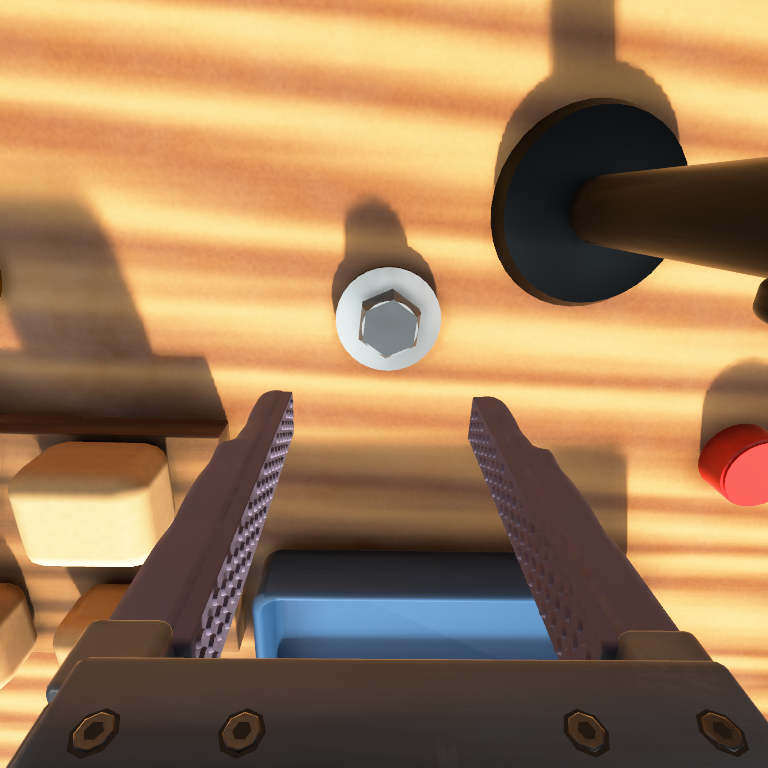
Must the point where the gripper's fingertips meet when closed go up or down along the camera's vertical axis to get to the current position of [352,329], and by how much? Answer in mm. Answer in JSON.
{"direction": "up", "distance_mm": 46}

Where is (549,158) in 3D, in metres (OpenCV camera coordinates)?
(0.093, -0.127, 0.262)

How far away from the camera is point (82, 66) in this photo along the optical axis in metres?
0.252

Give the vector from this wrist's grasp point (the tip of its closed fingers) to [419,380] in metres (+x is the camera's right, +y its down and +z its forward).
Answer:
(0.025, -0.014, 0.157)

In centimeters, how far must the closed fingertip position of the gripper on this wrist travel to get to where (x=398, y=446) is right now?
17.9

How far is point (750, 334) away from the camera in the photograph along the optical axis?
0.320 meters

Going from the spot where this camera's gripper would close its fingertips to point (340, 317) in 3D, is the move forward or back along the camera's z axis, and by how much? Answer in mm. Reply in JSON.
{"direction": "forward", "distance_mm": 131}

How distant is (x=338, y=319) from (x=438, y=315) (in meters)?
0.064

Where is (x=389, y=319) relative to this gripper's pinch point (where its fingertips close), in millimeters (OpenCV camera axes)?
(4, -50, 112)

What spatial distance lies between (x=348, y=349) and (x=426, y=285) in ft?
0.214

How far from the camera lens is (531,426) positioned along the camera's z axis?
0.341 meters

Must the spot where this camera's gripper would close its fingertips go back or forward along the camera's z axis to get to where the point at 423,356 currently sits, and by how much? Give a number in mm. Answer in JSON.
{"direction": "forward", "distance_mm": 142}

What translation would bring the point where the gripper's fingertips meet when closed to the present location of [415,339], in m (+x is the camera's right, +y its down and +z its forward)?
(0.020, -0.039, 0.120)

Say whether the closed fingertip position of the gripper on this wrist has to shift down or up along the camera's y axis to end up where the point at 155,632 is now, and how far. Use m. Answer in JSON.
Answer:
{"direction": "down", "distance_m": 0.025}

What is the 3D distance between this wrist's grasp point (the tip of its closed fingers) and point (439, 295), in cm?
15.6

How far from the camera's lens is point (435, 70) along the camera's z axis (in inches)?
10.14

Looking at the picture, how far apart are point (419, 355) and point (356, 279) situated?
6.5cm

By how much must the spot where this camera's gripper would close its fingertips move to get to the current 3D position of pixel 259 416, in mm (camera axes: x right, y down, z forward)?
(-38, -1, -25)

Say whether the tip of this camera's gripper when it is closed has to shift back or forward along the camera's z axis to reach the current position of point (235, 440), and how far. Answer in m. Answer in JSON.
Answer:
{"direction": "back", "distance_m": 0.041}

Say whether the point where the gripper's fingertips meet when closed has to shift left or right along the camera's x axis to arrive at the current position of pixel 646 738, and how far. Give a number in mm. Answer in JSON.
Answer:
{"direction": "right", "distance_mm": 29}
